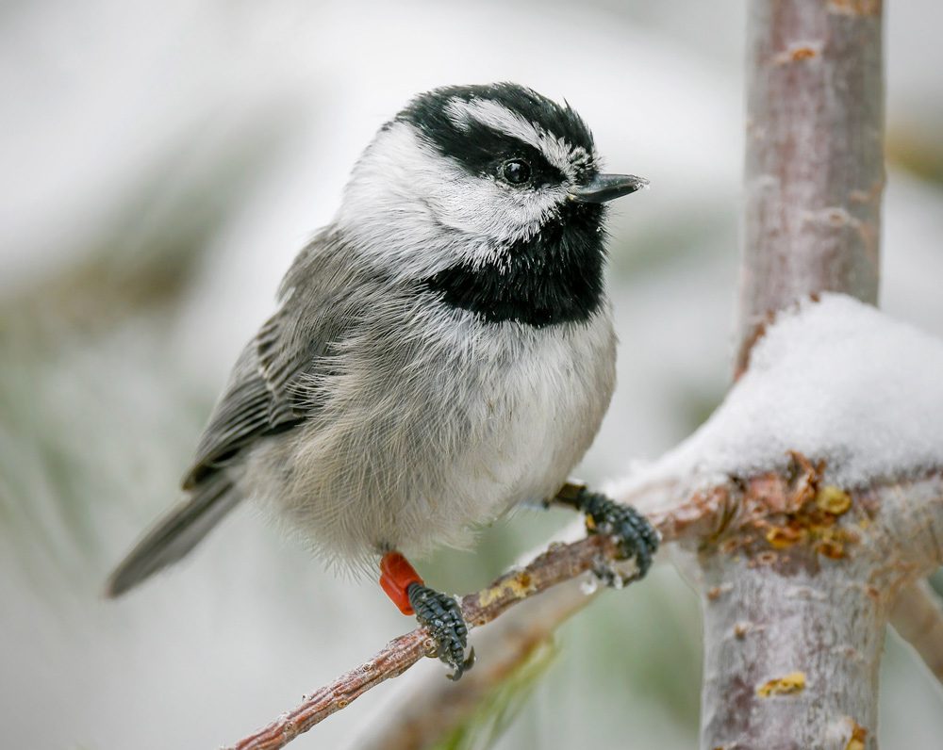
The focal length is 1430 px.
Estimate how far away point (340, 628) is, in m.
0.257
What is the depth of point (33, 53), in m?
0.289
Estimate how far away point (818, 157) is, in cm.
23.7
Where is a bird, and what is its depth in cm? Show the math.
Pixel: (426, 356)
Endpoints: (313, 549), (572, 111)
Span in the image = sqrt((572 - 313)^2 + (549 - 111)^2) = 509 px
Actual span ≈ 7.9 cm
Depth = focal length * actual span / span in the image = 1430 * 7.9 / 509 = 22.2 cm
